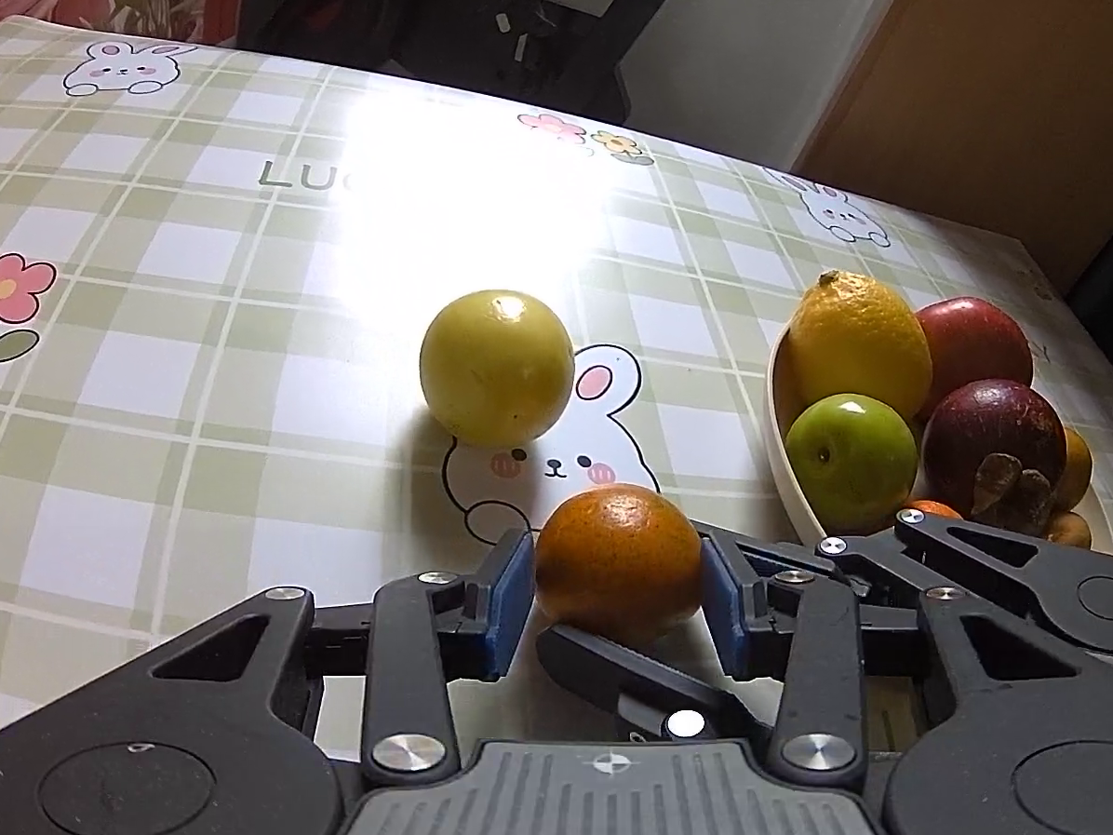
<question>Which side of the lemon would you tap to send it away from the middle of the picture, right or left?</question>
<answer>left</answer>
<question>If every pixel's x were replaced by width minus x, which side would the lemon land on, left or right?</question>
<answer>left</answer>
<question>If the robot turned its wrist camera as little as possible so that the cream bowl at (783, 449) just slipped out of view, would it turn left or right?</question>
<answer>left</answer>
